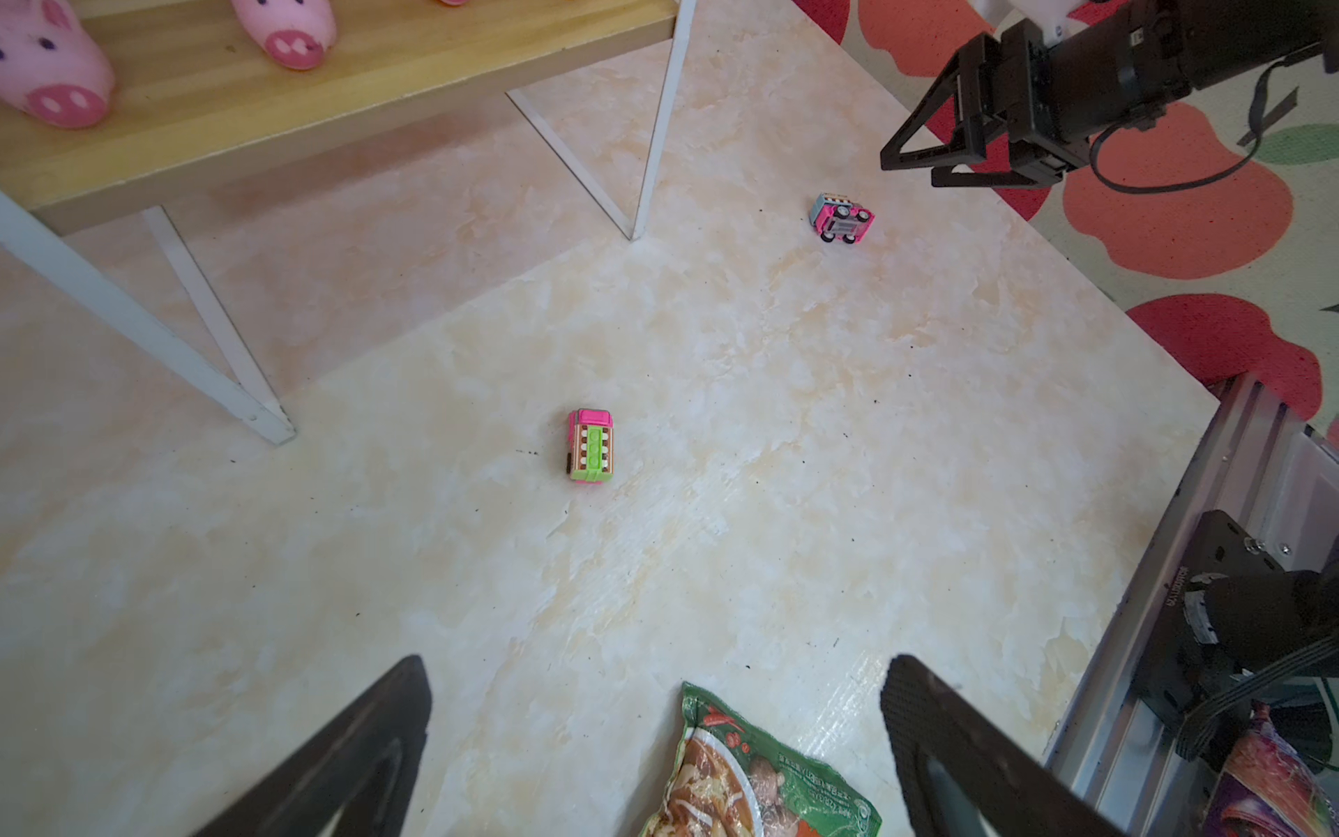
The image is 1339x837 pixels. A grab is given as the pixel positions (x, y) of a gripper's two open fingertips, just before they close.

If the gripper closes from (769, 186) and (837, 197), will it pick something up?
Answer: No

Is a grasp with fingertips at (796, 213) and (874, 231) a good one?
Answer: Yes

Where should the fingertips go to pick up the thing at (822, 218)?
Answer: [[794, 216], [877, 233]]

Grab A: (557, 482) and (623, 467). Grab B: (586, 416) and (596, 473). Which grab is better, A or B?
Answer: A

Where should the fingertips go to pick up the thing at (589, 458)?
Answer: [[555, 451], [624, 453]]

